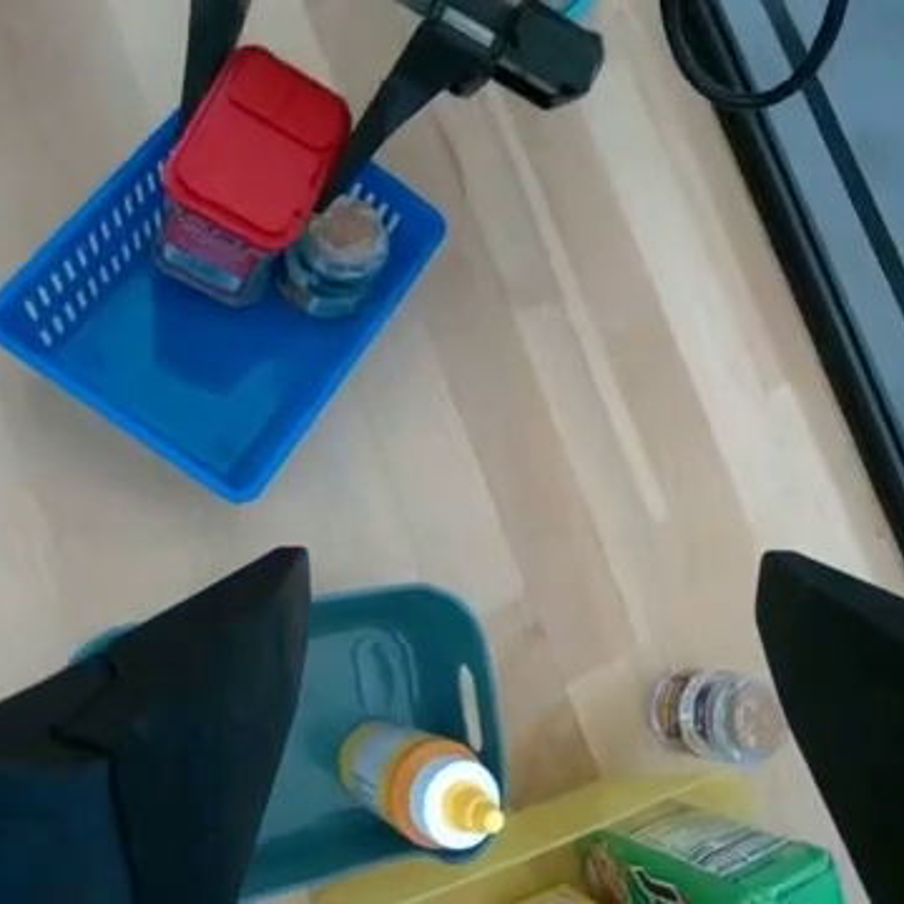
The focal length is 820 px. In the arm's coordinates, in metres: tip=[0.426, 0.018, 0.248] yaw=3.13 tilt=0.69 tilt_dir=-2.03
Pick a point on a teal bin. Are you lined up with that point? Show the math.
Teal bin: at (382, 659)
Going straight down, the gripper lands at: (281, 640)
Error right in the image ≈ 0.044 m
Error up in the image ≈ -0.007 m
Image right, in the arm's axes = (cos(yaw), sin(yaw)) = (cos(3.13), sin(3.13)) = (-1.000, 0.012)
Image up, in the arm's axes = (-sin(yaw), cos(yaw)) = (-0.012, -1.000)
Move = error right × image right + error up × image up = 0.044 × (-1.000, 0.012) + (-0.007) × (-0.012, -1.000) = (-0.044, 0.008) m
Goal = tip + move = (0.426, 0.018) + (-0.044, 0.008) = (0.382, 0.026) m
Length of the move = √((-0.044)² + 0.008²) = 0.045 m
Lined up (within 0.02 m)? 0.045 ≥ 0.02, so no
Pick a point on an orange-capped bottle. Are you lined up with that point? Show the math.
Orange-capped bottle: at (423, 792)
Going straight down, the gripper lands at: (281, 640)
Error right in the image ≈ 0.036 m
Error up in the image ≈ -0.050 m
Image right, in the arm's axes = (cos(yaw), sin(yaw)) = (cos(3.13), sin(3.13)) = (-1.000, 0.012)
Image up, in the arm's axes = (-sin(yaw), cos(yaw)) = (-0.012, -1.000)
Move = error right × image right + error up × image up = 0.036 × (-1.000, 0.012) + (-0.050) × (-0.012, -1.000) = (-0.035, 0.050) m
Goal = tip + move = (0.426, 0.018) + (-0.035, 0.050) = (0.391, 0.068) m
Length of the move = √((-0.035)² + 0.050²) = 0.061 m
Lined up (within 0.02 m)? 0.061 ≥ 0.02, so no
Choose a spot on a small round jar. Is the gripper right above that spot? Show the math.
Small round jar: at (337, 252)
Going straight down, the gripper lands at: (281, 640)
Error right in the image ≈ 0.005 m
Error up in the image ≈ 0.151 m
Image right, in the arm's axes = (cos(yaw), sin(yaw)) = (cos(3.13), sin(3.13)) = (-1.000, 0.012)
Image up, in the arm's axes = (-sin(yaw), cos(yaw)) = (-0.012, -1.000)
Move = error right × image right + error up × image up = 0.005 × (-1.000, 0.012) + 0.151 × (-0.012, -1.000) = (-0.007, -0.151) m
Goal = tip + move = (0.426, 0.018) + (-0.007, -0.151) = (0.419, -0.133) m
Length of the move = √((-0.007)² + (-0.151)²) = 0.151 m
Lined up (within 0.02 m)? 0.151 ≥ 0.02, so no
